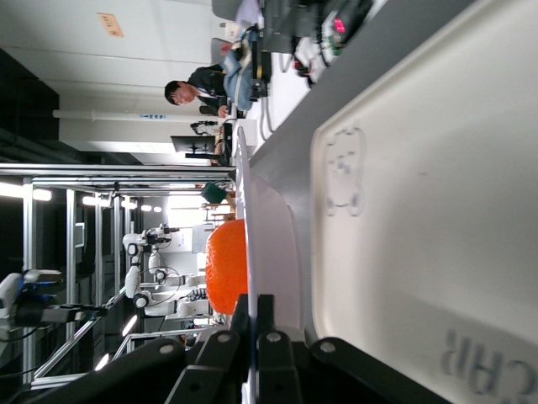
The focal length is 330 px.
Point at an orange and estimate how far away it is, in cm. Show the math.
Pixel: (227, 244)
Edges: (224, 223), (227, 313)
Span in the image = √((227 - 224)² + (313 - 223)²) = 90 px
Actual span ≈ 5.9 cm
Distance from the camera = focal length · actual span / span in the image = 330 · 5.9 / 90 = 21.6 cm
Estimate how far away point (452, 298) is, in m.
0.204
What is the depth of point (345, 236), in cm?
36.3
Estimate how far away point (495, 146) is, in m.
0.175
